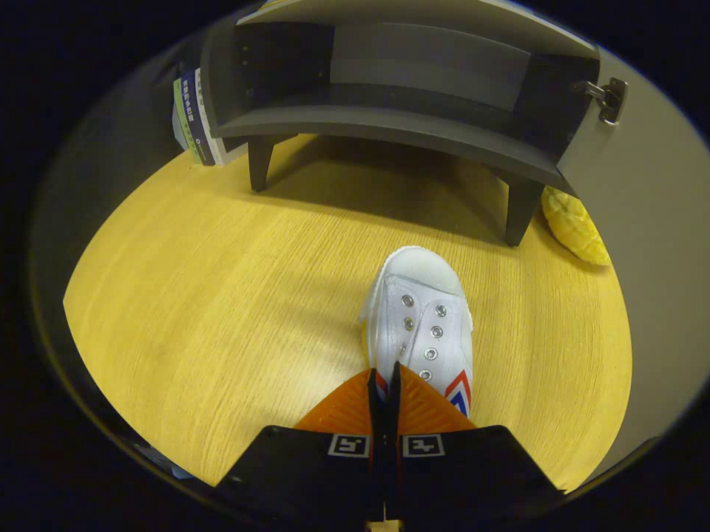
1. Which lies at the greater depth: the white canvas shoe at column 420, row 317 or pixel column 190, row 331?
Pixel column 190, row 331.
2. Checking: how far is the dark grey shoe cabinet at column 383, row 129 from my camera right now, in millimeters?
159 millimeters.
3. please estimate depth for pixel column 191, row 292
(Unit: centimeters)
22.9 centimeters.
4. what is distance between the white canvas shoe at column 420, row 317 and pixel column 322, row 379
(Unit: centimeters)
9.8 centimeters.
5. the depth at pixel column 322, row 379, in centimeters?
17.2 centimeters.
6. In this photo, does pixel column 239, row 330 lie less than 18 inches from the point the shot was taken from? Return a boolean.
True
